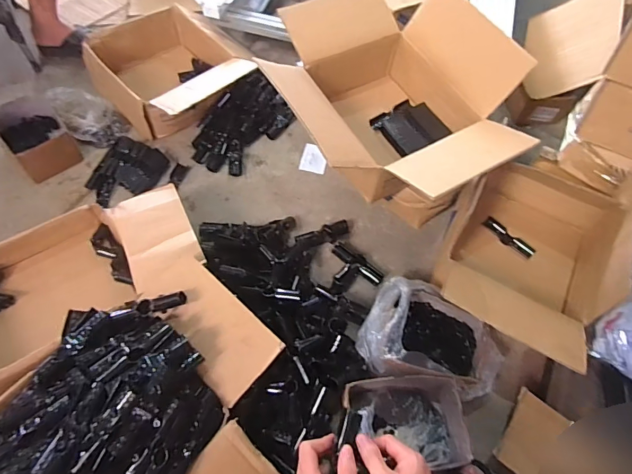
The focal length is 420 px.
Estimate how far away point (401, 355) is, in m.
0.779
